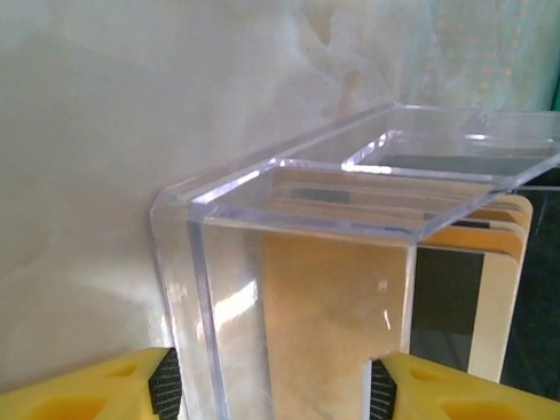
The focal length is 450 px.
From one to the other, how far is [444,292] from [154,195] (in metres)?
0.063

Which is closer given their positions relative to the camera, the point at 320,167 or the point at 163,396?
the point at 163,396

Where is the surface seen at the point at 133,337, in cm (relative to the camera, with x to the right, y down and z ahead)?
(-3.0, 2.6, 9.2)

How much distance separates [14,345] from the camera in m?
0.073

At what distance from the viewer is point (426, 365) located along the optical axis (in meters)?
0.082

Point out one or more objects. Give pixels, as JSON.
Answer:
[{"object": "small clear plastic box", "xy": [289, 272]}]

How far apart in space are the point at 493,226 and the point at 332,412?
63 millimetres

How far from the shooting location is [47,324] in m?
0.077

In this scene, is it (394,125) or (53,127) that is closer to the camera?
(53,127)

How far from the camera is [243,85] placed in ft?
0.323

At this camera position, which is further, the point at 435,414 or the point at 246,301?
the point at 246,301

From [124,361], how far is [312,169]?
60 millimetres

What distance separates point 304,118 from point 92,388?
0.258 feet

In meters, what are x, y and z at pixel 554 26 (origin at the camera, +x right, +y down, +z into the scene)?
(0.178, -0.119, 0.292)

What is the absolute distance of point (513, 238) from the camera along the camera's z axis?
8.7 centimetres

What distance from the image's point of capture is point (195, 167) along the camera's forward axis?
3.69 inches

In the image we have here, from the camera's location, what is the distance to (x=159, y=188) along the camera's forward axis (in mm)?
88

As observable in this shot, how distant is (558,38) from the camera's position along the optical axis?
12.13 inches
